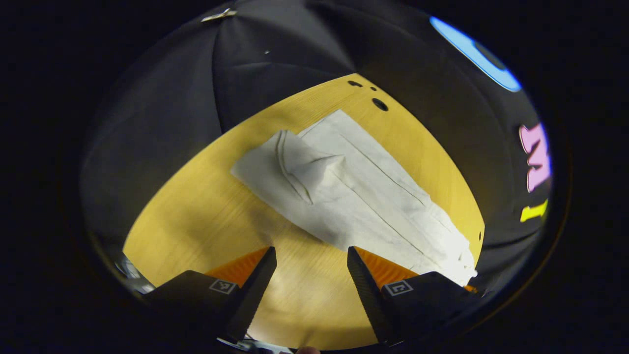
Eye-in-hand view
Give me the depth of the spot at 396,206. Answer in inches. 8.6 inches, roughly.
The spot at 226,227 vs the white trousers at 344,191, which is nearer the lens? The spot at 226,227, I think.
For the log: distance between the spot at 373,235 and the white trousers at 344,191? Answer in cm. Roughly 7.8 centimeters in a straight line.
